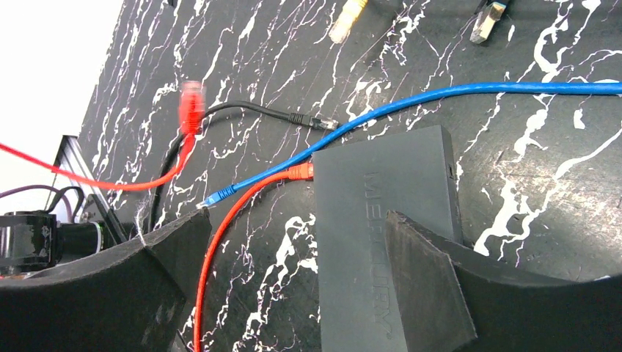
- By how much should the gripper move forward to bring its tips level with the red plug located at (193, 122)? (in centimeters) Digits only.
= 11.7
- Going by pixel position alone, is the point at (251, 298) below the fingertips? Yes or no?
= Yes.
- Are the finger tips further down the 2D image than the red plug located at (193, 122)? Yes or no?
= Yes.
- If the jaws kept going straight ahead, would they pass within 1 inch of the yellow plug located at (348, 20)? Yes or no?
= No.
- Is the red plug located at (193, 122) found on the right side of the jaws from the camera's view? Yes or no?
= No.
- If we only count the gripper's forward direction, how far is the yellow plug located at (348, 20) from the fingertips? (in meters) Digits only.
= 0.163
